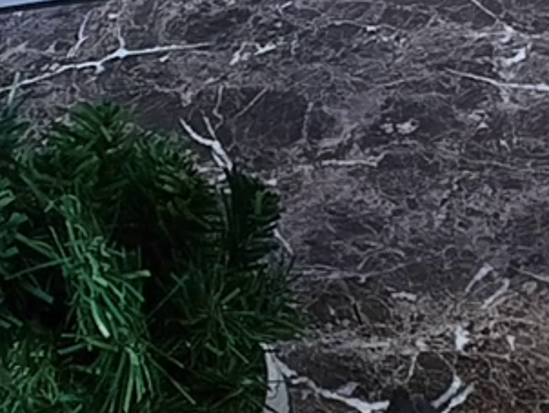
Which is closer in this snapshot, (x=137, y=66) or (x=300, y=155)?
(x=300, y=155)

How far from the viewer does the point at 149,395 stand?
173 mm

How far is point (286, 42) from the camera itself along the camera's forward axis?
53.8cm

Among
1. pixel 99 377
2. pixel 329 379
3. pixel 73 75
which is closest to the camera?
pixel 99 377

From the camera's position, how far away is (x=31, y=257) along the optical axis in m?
0.174

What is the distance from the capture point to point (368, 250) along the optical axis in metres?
0.418

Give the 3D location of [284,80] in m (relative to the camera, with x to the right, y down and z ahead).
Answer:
(0.009, -0.104, 0.516)

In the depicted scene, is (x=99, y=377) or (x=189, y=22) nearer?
(x=99, y=377)

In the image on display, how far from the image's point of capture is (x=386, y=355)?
14.86 inches

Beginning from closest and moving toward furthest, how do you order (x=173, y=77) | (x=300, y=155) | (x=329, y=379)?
(x=329, y=379)
(x=300, y=155)
(x=173, y=77)

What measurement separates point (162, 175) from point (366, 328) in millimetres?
227

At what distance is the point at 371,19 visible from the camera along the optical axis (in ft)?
1.708

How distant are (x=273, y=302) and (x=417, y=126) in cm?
26.8

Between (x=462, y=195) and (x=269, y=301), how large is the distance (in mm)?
233

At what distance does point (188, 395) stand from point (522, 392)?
235 mm

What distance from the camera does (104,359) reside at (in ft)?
0.562

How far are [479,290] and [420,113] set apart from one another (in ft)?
0.477

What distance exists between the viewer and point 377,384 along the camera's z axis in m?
0.369

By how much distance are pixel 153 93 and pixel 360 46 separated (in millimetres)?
193

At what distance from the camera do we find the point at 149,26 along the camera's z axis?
2.006 ft

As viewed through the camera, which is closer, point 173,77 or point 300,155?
point 300,155

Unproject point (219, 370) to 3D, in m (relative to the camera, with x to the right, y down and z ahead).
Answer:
(-0.017, 0.053, 0.199)

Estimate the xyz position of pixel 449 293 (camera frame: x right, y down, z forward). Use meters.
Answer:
(0.111, 0.056, 0.385)
